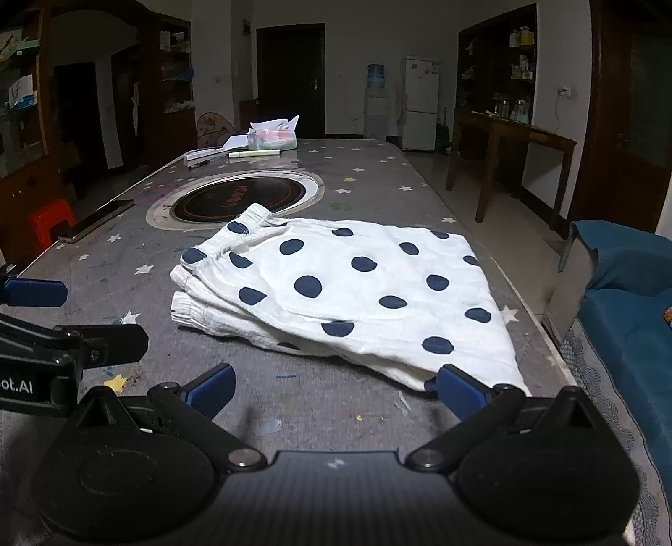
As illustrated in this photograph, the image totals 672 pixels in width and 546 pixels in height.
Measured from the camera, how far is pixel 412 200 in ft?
1.54

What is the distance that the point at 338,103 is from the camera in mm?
4160

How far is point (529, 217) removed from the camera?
2257 mm

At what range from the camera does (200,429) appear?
0.07 meters

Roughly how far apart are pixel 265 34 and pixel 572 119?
4.33 metres

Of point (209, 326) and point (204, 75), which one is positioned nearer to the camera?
point (209, 326)

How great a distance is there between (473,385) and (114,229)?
531 mm

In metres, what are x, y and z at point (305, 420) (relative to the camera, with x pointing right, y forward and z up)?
(-0.017, 0.170, -0.075)

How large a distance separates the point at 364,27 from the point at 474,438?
5.18 metres

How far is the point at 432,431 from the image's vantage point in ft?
0.53

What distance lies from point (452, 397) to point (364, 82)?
16.331ft

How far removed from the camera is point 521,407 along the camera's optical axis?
0.251 ft

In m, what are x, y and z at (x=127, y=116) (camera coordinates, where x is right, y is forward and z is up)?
(-3.068, 3.314, 2.583)

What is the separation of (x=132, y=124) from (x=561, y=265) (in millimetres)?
5089

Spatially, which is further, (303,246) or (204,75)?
(204,75)

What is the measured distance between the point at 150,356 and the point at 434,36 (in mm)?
5276

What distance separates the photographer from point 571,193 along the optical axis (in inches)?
70.38

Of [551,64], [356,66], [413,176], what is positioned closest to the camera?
[413,176]

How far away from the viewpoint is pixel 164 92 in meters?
2.77

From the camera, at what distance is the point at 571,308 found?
0.91 metres

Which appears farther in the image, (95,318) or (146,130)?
(146,130)

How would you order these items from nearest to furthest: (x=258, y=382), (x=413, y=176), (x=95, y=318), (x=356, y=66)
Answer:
(x=258, y=382) < (x=95, y=318) < (x=413, y=176) < (x=356, y=66)

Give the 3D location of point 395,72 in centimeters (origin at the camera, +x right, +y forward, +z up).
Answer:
(89.2, 377.4, 326.2)
